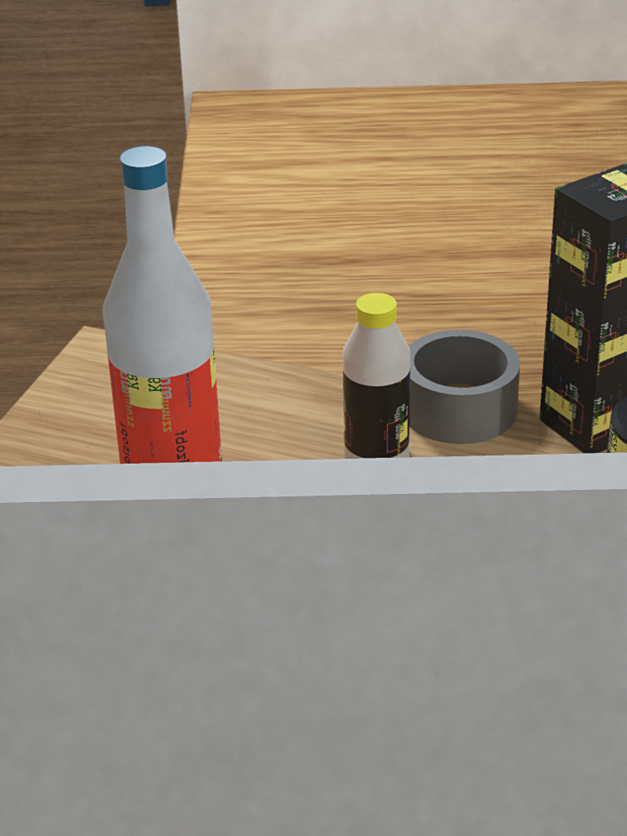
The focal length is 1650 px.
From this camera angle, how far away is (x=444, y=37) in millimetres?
1862

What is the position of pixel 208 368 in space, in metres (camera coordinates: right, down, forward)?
(-0.074, -0.035, 1.170)

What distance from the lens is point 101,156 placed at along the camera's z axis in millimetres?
3770

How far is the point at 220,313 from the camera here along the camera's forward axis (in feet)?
4.92

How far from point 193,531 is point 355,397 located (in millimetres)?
712

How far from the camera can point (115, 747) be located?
2.024 ft

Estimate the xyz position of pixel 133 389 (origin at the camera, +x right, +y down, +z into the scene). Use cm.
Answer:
(-12.6, -2.0, 115.9)

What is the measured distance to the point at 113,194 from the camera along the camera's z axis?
3.62 metres

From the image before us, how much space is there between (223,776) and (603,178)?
0.73 metres

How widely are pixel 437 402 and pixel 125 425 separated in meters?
0.27

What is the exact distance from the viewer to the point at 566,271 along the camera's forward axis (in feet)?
4.11

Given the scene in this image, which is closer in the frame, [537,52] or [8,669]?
[8,669]

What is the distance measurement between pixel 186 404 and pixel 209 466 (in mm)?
607

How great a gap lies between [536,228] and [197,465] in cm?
110.3

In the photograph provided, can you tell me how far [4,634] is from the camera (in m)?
0.58

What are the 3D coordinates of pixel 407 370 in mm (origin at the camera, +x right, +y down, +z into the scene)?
(72, -36, 1259)

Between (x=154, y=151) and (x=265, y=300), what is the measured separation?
43.1cm

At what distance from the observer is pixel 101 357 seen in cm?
144.5

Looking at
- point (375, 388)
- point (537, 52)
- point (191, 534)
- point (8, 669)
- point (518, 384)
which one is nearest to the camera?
point (191, 534)

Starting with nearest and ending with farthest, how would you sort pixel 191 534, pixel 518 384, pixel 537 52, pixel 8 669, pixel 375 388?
pixel 191 534
pixel 8 669
pixel 375 388
pixel 518 384
pixel 537 52

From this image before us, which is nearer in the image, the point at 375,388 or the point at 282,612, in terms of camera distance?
the point at 282,612

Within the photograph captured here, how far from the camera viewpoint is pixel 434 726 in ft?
2.00
